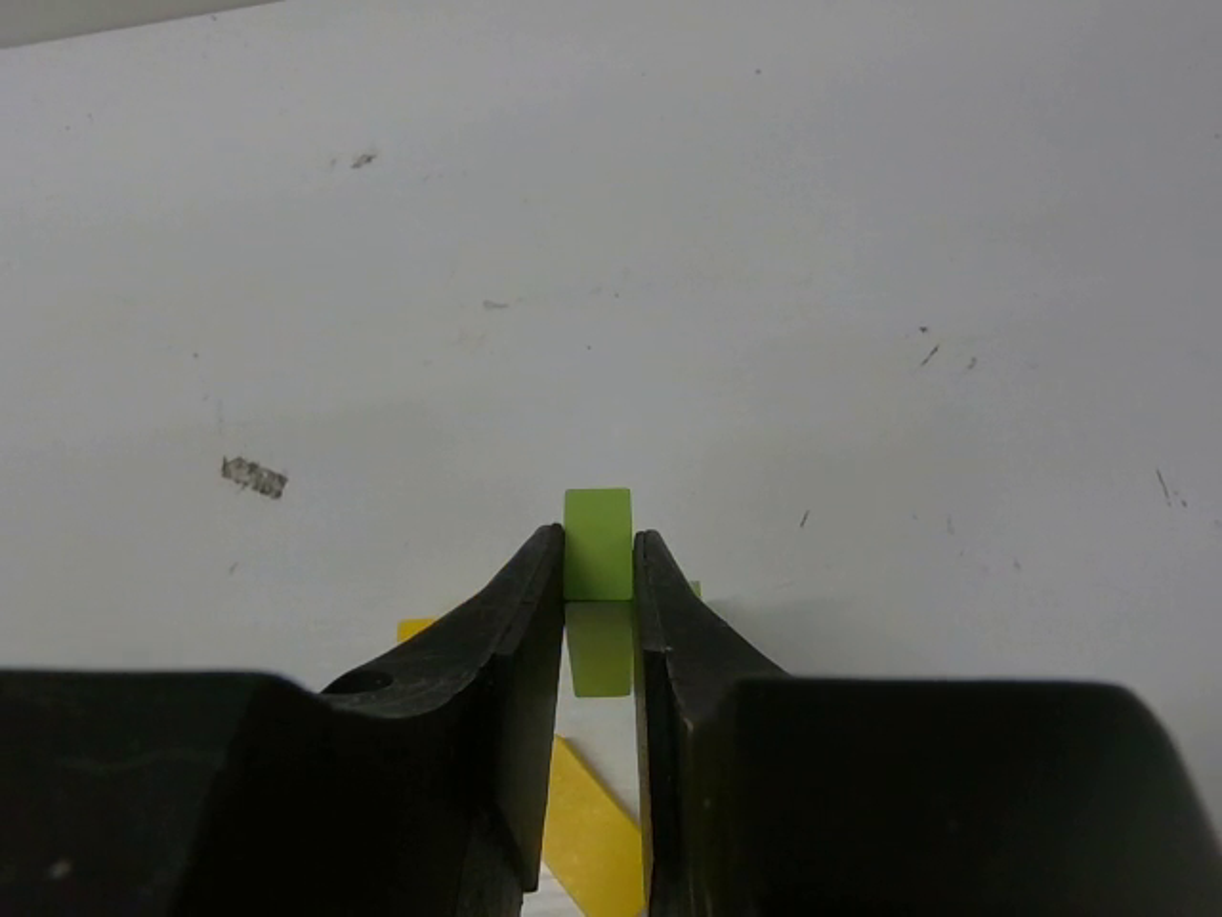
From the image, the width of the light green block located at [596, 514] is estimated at 1.2 cm.
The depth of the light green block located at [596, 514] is 14.3 cm.
